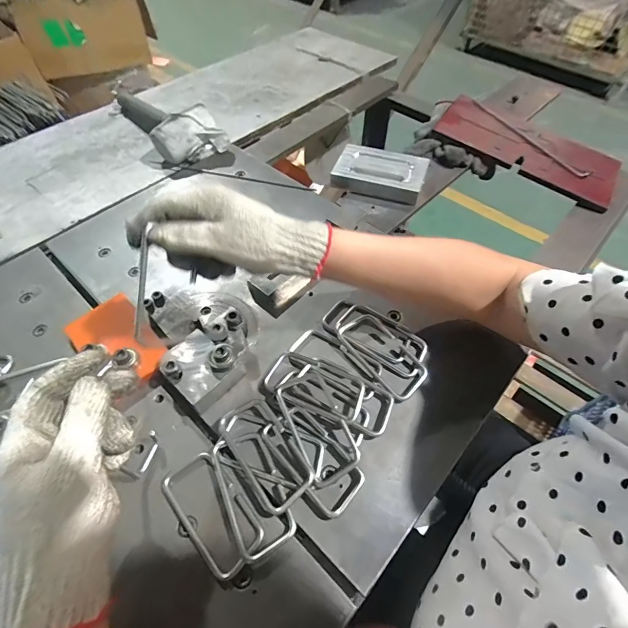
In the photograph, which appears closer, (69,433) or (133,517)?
(69,433)

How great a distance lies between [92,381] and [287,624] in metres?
0.240

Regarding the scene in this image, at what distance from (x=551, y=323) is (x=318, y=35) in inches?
42.16

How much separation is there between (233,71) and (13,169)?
53.0cm

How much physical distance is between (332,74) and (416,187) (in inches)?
21.15

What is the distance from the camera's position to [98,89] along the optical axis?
207.2 centimetres

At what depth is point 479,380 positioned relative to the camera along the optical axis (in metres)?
0.413

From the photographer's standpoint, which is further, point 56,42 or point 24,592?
point 56,42

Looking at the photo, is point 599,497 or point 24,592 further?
point 599,497

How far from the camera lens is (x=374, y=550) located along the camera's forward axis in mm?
315

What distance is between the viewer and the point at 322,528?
323mm

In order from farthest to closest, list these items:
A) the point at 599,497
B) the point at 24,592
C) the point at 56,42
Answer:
the point at 56,42, the point at 599,497, the point at 24,592

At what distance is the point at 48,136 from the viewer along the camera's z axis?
0.703m

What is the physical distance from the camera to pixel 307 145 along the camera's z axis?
2.788ft

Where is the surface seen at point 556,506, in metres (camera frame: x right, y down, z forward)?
(0.181, 0.143, 0.271)

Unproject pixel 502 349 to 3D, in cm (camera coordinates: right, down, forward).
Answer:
(21.4, 4.1, 41.4)

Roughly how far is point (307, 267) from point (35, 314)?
1.207 ft

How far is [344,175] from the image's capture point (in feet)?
1.898

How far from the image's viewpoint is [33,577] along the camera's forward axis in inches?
8.03

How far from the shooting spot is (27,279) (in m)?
0.490

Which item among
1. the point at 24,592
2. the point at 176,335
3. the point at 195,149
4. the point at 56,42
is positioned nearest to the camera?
the point at 24,592

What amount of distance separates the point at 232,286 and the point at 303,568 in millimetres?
314

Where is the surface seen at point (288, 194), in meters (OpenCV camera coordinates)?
(-0.040, -0.192, 0.586)
